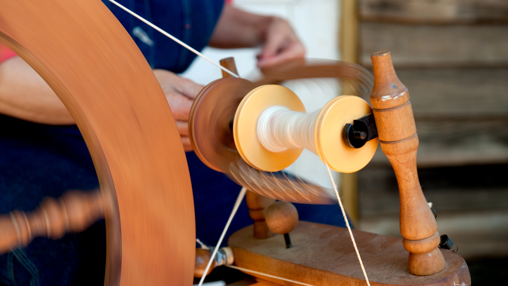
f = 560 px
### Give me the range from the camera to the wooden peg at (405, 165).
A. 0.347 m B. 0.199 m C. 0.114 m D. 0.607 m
D. 0.607 m

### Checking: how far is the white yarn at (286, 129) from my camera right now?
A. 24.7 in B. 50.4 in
A. 24.7 in

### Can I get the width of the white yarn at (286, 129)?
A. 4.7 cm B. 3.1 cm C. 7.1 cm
A. 4.7 cm

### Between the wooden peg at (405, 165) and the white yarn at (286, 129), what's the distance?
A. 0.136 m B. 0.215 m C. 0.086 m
A. 0.136 m

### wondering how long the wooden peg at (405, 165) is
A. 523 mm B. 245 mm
B. 245 mm

